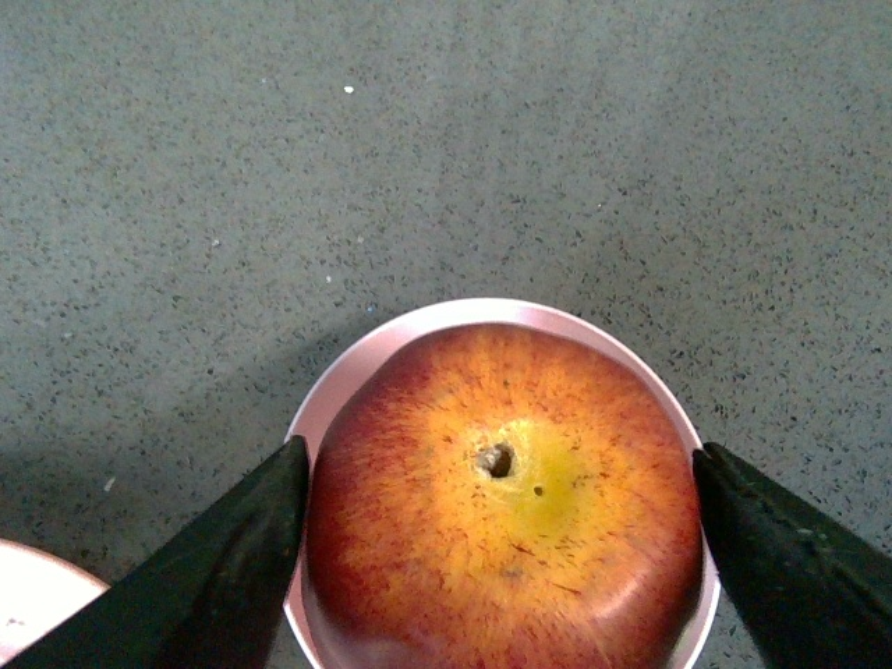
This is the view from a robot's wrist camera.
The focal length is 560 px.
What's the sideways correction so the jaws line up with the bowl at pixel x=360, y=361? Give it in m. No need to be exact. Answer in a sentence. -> Seen from the wrist camera, the bowl at pixel x=360, y=361 is offset from the fingertips by 0.03 m left.
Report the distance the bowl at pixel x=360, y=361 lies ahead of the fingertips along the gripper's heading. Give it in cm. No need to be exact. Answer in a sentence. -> The approach depth from the fingertips to the bowl at pixel x=360, y=361 is about 6 cm.
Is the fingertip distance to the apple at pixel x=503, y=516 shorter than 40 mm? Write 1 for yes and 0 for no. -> 1
